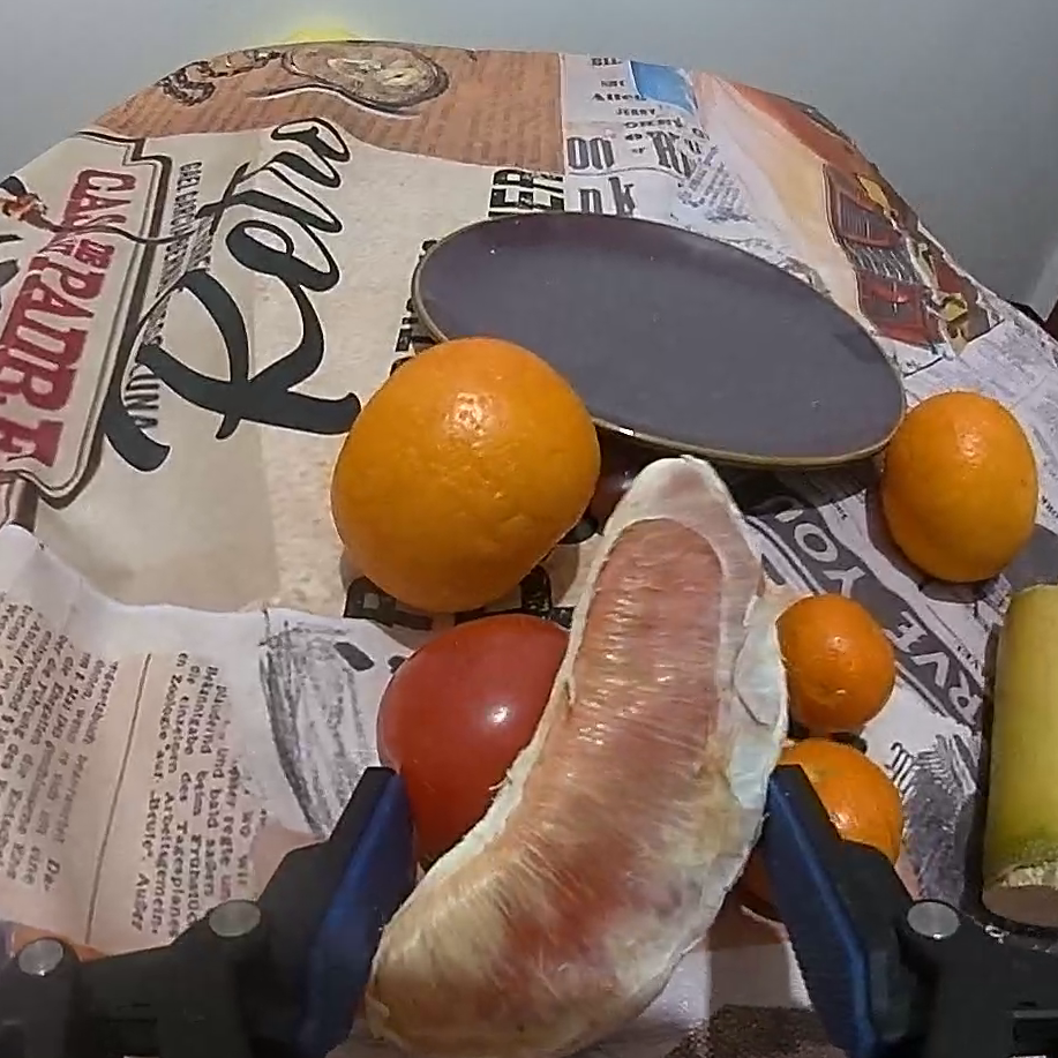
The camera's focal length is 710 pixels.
If a depth cutoff kept only the closer of the plastic-wrapped pomelo wedge and the larger orange at <467, 466>, would the plastic-wrapped pomelo wedge be cut out?
Answer:
no
Which of the larger orange at <467, 466> or the red tomato at <460, 706> has the larger y coordinate if y increases upward in the image?
Answer:
the larger orange
